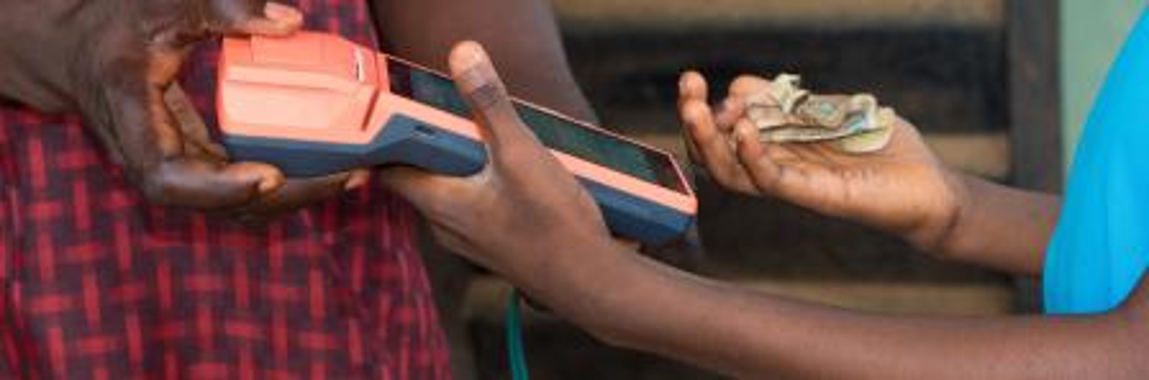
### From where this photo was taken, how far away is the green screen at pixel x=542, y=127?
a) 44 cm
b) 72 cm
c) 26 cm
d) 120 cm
d

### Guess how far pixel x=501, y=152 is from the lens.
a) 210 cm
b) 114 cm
b

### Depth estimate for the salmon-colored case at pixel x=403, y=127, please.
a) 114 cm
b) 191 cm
a

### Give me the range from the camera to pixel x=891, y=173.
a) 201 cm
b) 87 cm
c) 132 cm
c

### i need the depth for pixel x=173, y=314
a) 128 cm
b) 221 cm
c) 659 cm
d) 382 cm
a

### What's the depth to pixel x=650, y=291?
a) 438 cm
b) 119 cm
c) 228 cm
b

